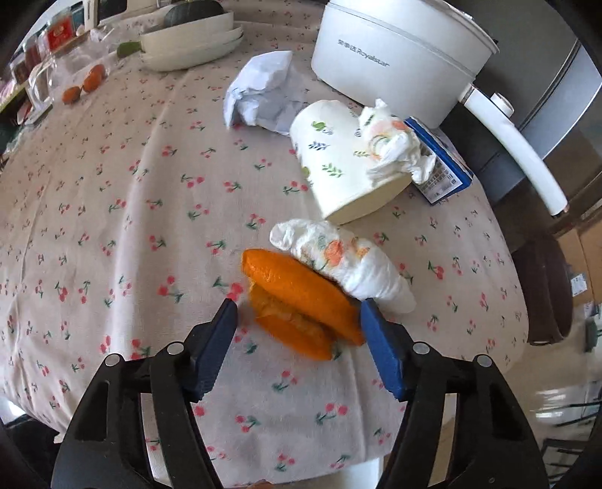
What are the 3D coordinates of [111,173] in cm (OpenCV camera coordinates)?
(-17.3, -6.6, 15.2)

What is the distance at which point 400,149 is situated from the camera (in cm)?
10.6

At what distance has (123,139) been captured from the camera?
0.553ft

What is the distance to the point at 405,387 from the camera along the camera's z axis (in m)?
0.059

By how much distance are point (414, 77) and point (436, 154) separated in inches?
5.61

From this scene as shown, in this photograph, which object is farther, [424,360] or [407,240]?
[407,240]

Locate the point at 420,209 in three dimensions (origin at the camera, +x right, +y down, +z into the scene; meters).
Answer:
(0.107, -0.032, 0.186)

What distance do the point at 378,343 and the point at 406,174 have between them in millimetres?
95

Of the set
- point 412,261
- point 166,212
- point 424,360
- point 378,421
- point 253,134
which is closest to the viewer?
point 424,360

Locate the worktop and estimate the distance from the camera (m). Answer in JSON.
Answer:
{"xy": [113, 226], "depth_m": 0.135}

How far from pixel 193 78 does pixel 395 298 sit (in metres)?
0.330

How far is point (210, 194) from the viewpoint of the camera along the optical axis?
0.491 ft

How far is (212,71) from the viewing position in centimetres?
23.1

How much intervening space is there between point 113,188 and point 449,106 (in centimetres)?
37.9

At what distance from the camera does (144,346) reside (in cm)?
9.7

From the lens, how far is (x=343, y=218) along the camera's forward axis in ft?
0.498

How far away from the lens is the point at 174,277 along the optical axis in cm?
12.0

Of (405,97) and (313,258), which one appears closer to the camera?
(313,258)
